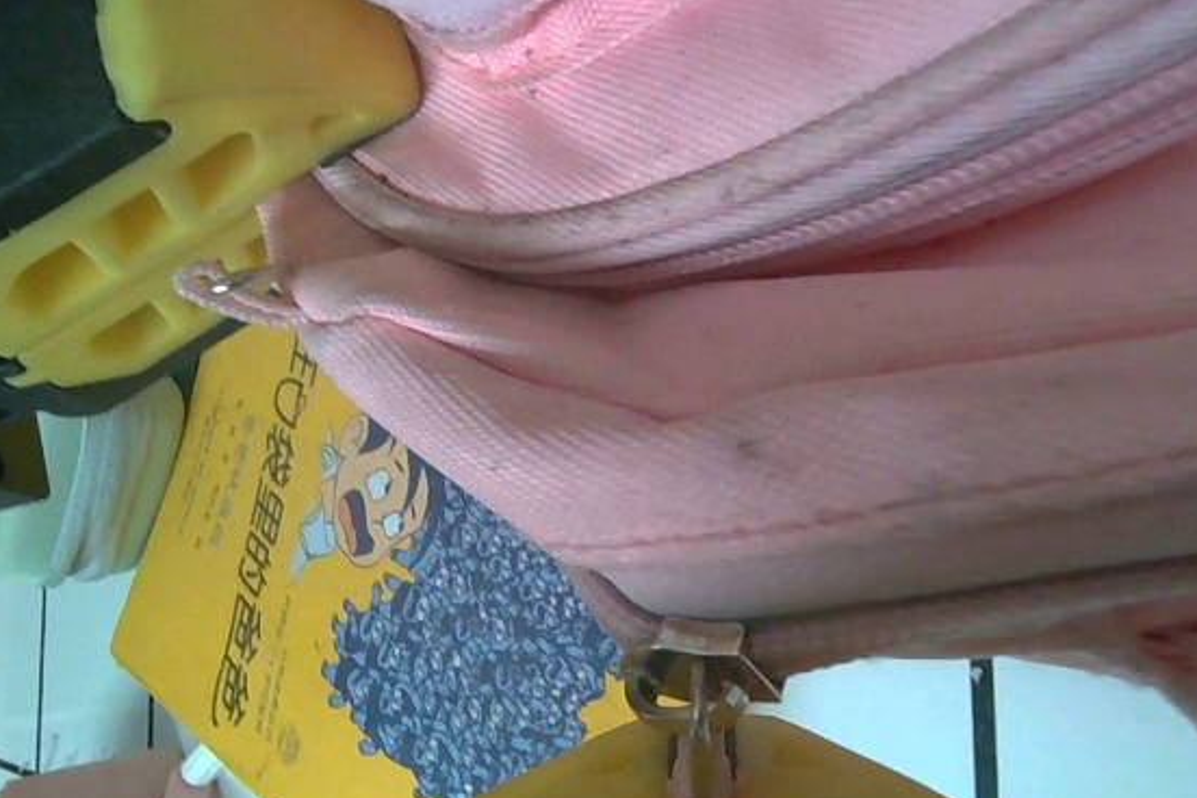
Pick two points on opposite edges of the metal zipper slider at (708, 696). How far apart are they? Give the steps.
True size ≈ 1.2 cm
Edges: (662, 727), (754, 666)
Size in pixels = √((754 − 662)² + (727 − 666)²) = 110 px
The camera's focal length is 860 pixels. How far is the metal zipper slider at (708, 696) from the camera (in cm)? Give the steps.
Distance from the camera = focal length × true size ÷ size in pixels = 860 × 1.2 ÷ 110 = 9.4 cm
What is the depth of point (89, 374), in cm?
12.3
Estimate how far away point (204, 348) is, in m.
0.14
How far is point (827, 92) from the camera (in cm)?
9.2
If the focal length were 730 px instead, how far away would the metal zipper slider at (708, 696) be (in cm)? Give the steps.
Distance from the camera = focal length × true size ÷ size in pixels = 730 × 1.2 ÷ 110 = 8.0 cm
